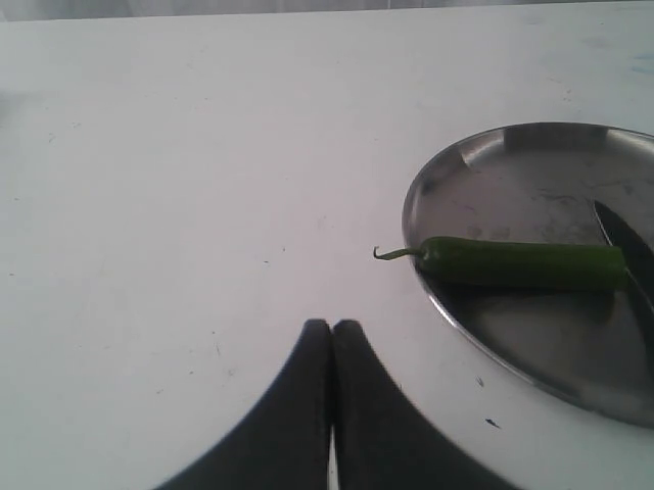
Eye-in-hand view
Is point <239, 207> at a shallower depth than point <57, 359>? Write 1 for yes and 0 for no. 0
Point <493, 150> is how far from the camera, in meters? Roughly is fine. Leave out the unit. 0.40
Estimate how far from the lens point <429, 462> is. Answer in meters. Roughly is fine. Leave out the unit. 0.06
